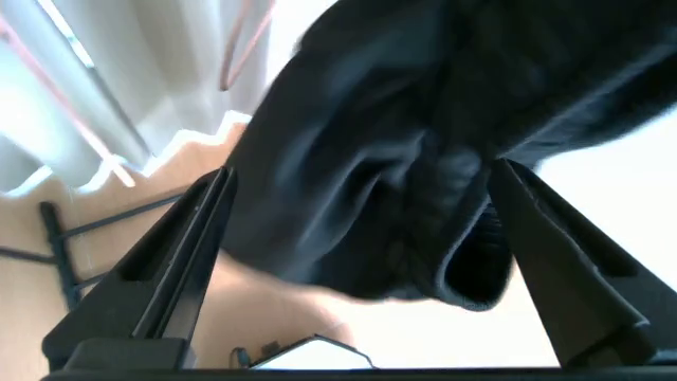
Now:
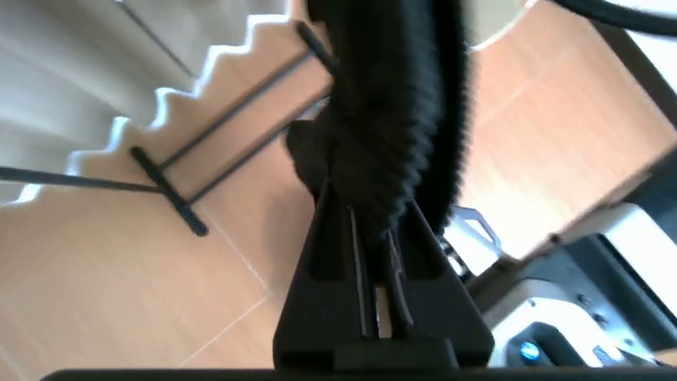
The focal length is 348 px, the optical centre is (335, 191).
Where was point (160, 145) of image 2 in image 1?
[80, 209]
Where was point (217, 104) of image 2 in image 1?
[164, 185]
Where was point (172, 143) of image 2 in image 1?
[96, 211]
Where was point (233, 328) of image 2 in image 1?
out of view
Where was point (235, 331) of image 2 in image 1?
out of view
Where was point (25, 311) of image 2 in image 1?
out of view
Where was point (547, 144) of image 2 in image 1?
[484, 318]
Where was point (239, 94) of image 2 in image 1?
[191, 183]
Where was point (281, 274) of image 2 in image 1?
out of view
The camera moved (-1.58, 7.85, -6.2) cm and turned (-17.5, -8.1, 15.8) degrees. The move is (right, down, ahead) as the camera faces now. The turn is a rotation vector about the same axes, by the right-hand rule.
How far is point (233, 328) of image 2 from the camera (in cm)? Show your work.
Match in image 1: out of view, so can't triangulate
Depth ≈ 126.2 cm
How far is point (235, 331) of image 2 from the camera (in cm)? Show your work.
Match in image 1: out of view, so can't triangulate
Depth ≈ 126.1 cm
